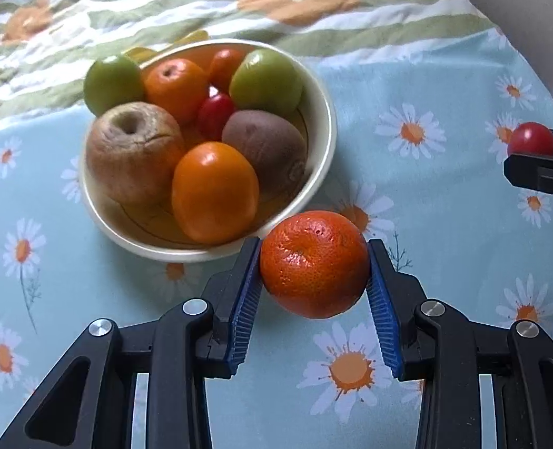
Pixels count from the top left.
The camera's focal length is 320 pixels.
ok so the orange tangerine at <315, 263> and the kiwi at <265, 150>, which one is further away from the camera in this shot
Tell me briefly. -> I'd go with the kiwi.
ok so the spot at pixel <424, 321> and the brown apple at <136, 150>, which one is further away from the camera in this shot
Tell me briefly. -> I'd go with the brown apple at <136, 150>.
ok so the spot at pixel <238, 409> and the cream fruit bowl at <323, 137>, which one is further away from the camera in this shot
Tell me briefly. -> I'd go with the cream fruit bowl at <323, 137>.
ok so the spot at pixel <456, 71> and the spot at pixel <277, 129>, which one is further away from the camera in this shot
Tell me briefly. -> I'd go with the spot at pixel <456, 71>.
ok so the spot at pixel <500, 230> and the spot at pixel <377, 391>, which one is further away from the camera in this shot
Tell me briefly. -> I'd go with the spot at pixel <500, 230>.
